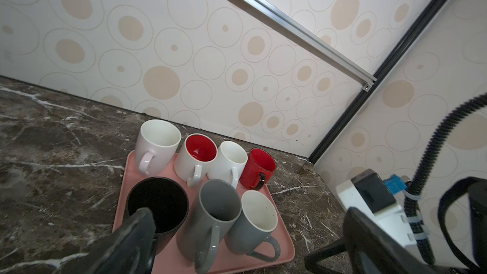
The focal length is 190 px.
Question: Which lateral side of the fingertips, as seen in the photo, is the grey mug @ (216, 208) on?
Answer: Left.

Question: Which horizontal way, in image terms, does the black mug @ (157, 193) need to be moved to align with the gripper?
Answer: Right.

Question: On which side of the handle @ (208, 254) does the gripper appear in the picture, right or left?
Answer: Right.

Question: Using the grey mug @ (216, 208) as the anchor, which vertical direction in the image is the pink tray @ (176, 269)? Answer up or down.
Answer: Down.

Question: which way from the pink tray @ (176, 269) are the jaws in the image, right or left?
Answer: Right.

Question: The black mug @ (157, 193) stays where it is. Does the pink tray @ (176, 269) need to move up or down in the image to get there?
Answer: Up.

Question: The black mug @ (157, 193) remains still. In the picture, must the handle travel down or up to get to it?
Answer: Up.

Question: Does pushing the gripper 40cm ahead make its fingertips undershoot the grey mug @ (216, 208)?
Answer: No.

